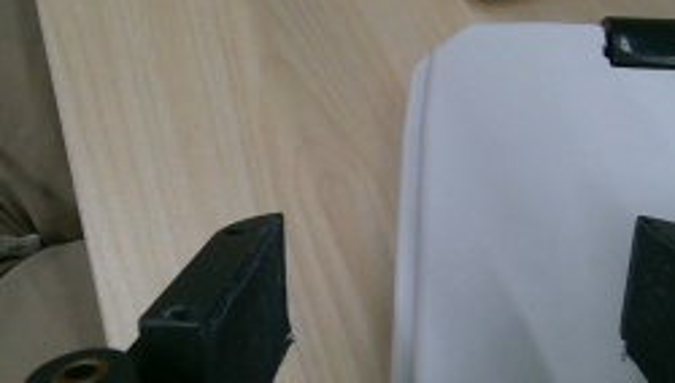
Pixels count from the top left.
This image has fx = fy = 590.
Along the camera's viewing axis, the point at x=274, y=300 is 9.6 centimeters out.
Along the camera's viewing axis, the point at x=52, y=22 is 21.8 centimeters out.
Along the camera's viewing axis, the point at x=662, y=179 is 14.1 centimeters out.
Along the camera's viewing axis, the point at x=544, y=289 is 13.1 centimeters out.
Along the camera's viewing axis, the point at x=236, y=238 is 9.5 centimeters out.
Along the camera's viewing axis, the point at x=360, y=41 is 20.5 centimeters out.
